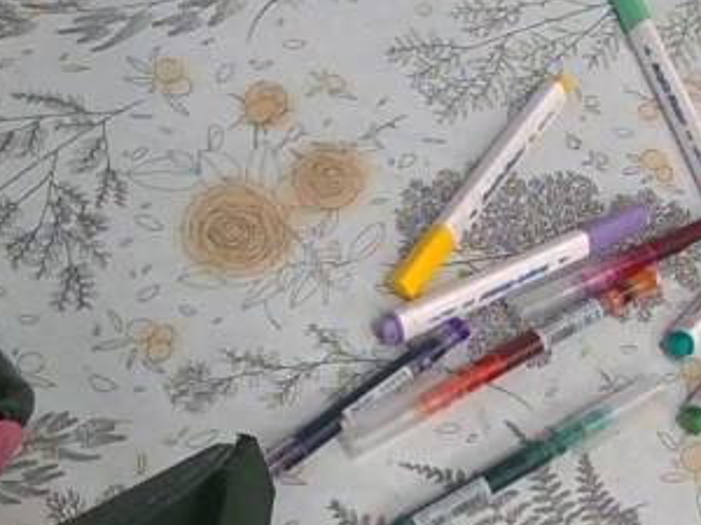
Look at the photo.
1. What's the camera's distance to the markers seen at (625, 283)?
16 inches.
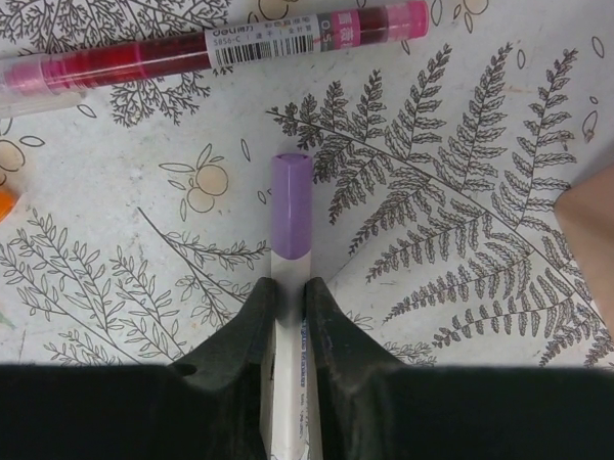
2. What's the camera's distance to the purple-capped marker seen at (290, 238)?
5 inches.
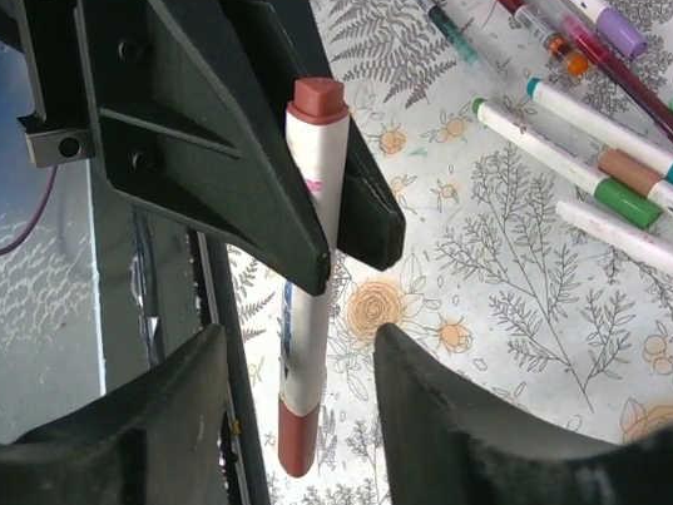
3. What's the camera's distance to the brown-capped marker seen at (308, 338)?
5 inches.
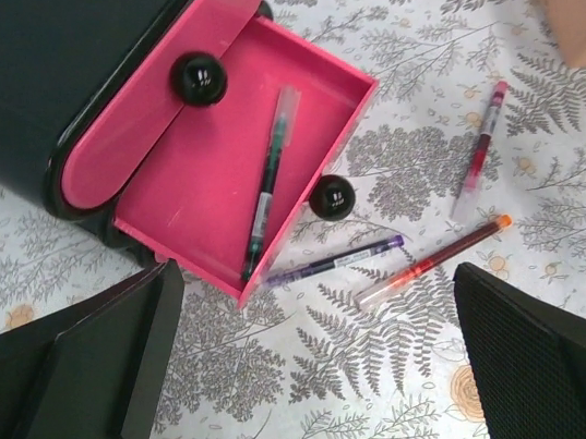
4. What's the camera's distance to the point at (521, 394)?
4 inches.
